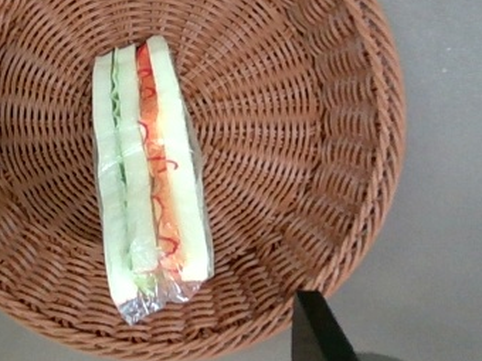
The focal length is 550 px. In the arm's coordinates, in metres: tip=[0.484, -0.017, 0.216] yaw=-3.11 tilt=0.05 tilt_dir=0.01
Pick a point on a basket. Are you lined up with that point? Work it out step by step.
Basket: at (315, 61)
Spot straight below the gripper: (161, 189)
Gap right in the picture ≈ 0.092 m
Gap up in the picture ≈ 0.060 m
Picture right, in the arm's axes = (cos(yaw), sin(yaw)) = (cos(-3.11), sin(-3.11)) = (-1.000, -0.032)
Picture up, in the arm's axes = (-sin(yaw), cos(yaw)) = (0.032, -1.000)
Move = gap right × picture right + gap up × picture up = 0.092 × (-1.000, -0.032) + 0.060 × (0.032, -1.000) = (-0.090, -0.063) m
Target = tip + move = (0.484, -0.017) + (-0.090, -0.063) = (0.394, -0.080) m
Distance to move = √((-0.090)² + (-0.063)²) = 0.110 m
Lined up (within 0.02 m)? 0.110 ≥ 0.02, so no
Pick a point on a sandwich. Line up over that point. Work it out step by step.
Sandwich: at (149, 179)
Spot straight below the gripper: (161, 189)
Gap right in the picture ≈ -0.007 m
Gap up in the picture ≈ 0.004 m
Picture right, in the arm's axes = (cos(yaw), sin(yaw)) = (cos(-3.11), sin(-3.11)) = (-1.000, -0.032)
Picture up, in the arm's axes = (-sin(yaw), cos(yaw)) = (0.032, -1.000)
Move = gap right × picture right + gap up × picture up = -0.007 × (-1.000, -0.032) + 0.004 × (0.032, -1.000) = (0.007, -0.004) m
Target = tip + move = (0.484, -0.017) + (0.007, -0.004) = (0.491, -0.021) m
Distance to move = √(0.007² + (-0.004)²) = 0.008 m
Lined up to begin with (within 0.02 m)? 0.008 < 0.02, so yes
